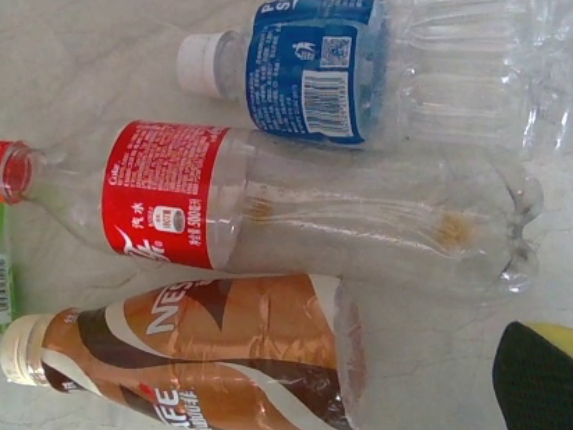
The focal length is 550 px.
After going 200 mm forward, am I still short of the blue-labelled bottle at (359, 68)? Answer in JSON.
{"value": false}
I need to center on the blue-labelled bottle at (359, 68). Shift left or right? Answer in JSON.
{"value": "right"}
